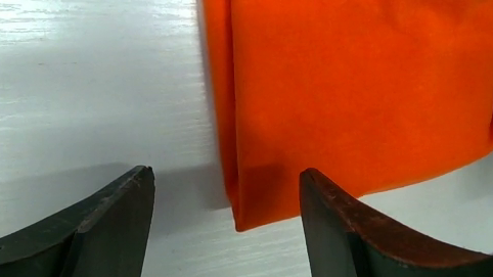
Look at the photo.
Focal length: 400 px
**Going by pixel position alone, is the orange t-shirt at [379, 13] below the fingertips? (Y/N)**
N.

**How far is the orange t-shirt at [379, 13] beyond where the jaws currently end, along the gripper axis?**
~2.5in.

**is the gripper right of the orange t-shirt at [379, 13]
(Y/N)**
N.

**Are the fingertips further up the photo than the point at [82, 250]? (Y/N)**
Y.

